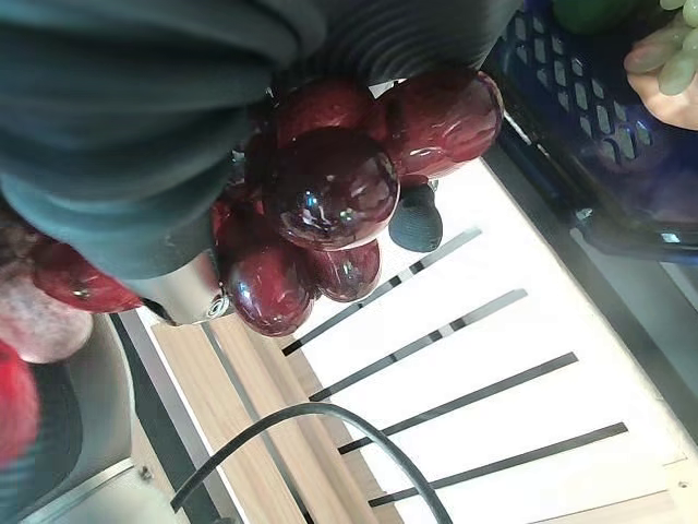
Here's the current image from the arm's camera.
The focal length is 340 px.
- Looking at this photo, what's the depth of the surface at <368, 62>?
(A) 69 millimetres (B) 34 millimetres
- (A) 69 millimetres
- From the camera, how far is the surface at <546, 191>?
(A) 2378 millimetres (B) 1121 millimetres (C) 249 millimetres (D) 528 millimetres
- (C) 249 millimetres
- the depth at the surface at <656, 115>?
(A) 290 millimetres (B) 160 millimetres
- (A) 290 millimetres
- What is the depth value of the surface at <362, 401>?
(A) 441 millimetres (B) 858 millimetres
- (A) 441 millimetres
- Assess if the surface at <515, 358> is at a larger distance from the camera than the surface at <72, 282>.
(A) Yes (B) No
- (A) Yes
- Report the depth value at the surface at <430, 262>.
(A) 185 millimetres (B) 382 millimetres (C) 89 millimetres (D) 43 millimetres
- (B) 382 millimetres
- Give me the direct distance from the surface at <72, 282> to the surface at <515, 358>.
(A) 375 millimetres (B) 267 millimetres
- (A) 375 millimetres
